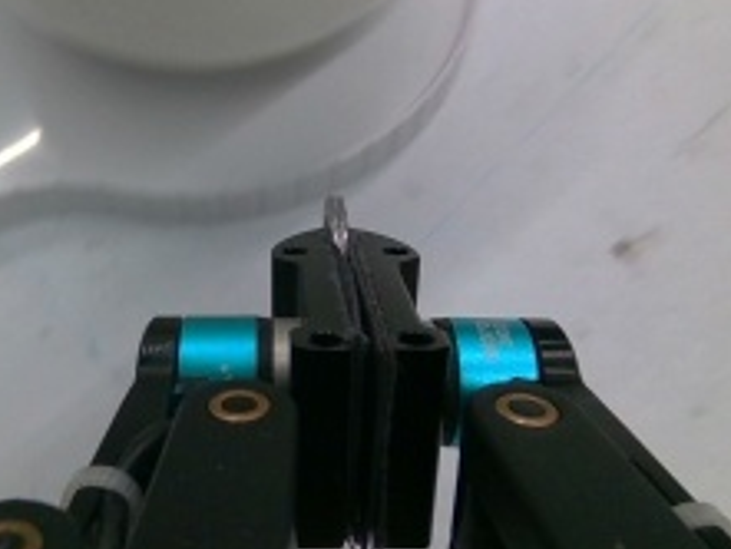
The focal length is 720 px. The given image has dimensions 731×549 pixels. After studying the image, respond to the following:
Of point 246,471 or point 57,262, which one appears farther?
point 57,262

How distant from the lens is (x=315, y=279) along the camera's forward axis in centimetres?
9.4

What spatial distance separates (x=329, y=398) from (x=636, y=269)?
0.469 ft

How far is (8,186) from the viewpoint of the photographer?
0.171 metres

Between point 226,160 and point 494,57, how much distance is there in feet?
0.299

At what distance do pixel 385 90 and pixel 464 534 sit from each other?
144 mm

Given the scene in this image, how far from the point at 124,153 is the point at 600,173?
0.429 feet

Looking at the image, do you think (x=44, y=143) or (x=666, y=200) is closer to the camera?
(x=44, y=143)

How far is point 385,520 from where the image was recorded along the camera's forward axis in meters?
0.083

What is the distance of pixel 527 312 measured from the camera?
0.191 metres

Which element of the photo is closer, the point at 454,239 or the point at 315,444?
the point at 315,444

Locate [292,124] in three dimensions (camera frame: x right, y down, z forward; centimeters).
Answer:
(-2.0, -4.0, 18.9)

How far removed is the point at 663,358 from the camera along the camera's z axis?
7.52 inches

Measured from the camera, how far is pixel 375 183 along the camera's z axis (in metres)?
0.199

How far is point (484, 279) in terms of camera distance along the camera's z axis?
19.3 centimetres

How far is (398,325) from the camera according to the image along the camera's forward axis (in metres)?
0.084

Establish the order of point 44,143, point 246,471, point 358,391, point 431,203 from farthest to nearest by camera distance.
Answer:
point 431,203 → point 44,143 → point 358,391 → point 246,471

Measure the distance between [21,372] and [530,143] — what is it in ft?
0.494

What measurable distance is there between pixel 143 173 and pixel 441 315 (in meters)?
0.084

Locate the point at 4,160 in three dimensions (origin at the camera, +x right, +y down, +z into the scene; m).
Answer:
(-0.093, -0.029, 0.173)

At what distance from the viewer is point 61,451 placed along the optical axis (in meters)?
0.162

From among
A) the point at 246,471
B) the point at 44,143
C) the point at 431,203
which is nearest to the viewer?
the point at 246,471

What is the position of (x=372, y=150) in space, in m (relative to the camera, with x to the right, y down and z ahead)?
(0.001, -0.034, 0.199)
